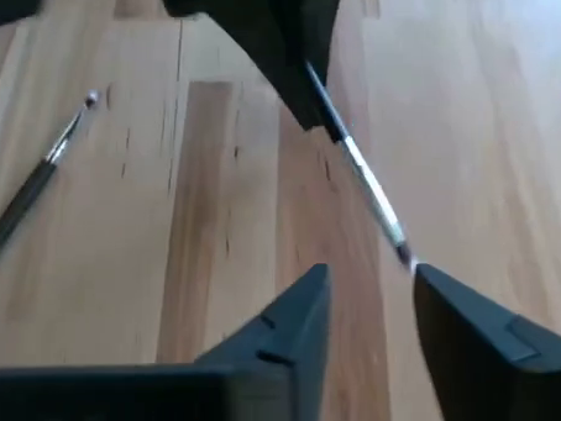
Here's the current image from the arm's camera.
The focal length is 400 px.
**The thin dark brush handle @ x=20, y=204 closer than 0.1 m to the fingertips? Answer yes or no.**
No.

